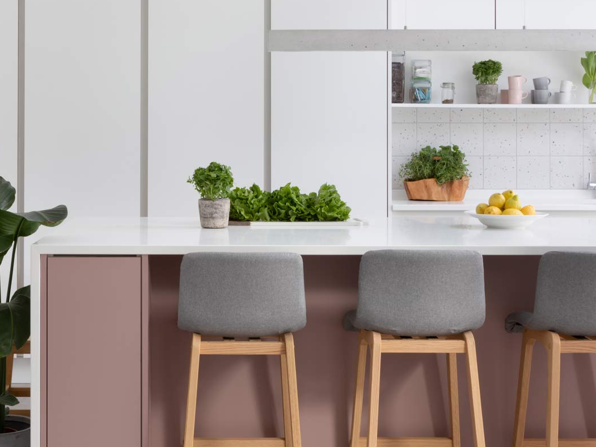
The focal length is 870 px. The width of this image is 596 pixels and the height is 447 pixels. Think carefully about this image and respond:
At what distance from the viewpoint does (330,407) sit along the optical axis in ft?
10.5

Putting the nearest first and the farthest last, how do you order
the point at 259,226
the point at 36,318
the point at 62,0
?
the point at 36,318, the point at 259,226, the point at 62,0

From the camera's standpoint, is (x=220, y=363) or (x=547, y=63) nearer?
(x=220, y=363)

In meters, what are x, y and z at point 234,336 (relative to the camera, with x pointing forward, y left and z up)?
(2.92, 0.21, -0.38)

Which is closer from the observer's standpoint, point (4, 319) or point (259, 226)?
point (4, 319)

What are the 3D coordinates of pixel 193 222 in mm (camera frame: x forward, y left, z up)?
(3945, 474, 4)

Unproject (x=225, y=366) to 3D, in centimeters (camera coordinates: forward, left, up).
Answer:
(318, 27, -52)

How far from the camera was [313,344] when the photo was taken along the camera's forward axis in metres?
3.21

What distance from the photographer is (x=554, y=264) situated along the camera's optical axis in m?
2.83

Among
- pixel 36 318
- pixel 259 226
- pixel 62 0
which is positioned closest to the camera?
pixel 36 318

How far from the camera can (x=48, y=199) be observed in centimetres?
520

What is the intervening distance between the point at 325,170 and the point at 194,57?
3.33 feet

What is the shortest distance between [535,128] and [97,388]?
3982 mm

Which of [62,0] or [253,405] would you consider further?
[62,0]

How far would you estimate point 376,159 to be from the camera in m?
5.24

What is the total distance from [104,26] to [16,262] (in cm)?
147

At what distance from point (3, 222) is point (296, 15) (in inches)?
107

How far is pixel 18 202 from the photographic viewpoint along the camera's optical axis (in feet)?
17.1

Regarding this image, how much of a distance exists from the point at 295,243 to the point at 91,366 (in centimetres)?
80

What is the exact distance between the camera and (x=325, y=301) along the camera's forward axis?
3.22 meters

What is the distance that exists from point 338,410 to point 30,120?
2909 mm

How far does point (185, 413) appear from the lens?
10.5ft

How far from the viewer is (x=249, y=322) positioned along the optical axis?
2773 millimetres
